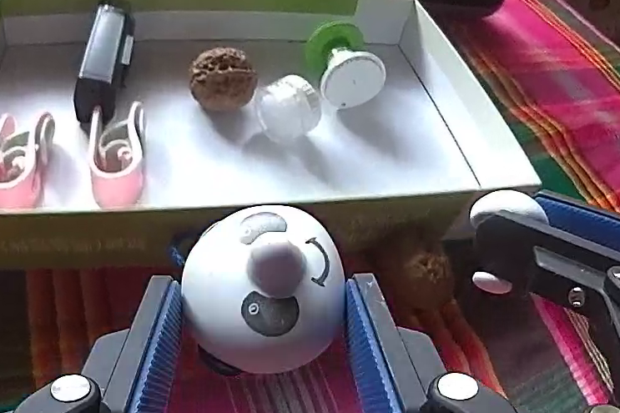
Q: As a shutter curtain closes across the frame starting from the right, which is hidden last, the white ball-shaped panda toy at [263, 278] or the pink-and-white clip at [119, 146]?
A: The pink-and-white clip.
Q: Which way, rightward or leftward in the camera's view, must the pink-and-white clip be slid to knock into the white ball-shaped panda toy?
A: Rightward.
Q: Would a student be correct in claiming the camera is closer to the pink-and-white clip than to the white ball-shaped panda toy?
A: No.
Q: Moving your eyes downward from the top of the picture, which do you hit first: the white ball-shaped panda toy or the pink-and-white clip?
A: The pink-and-white clip.
Q: Trimming the picture strip by strip from its bottom, does the pink-and-white clip survive longer than the white ball-shaped panda toy?
A: Yes.
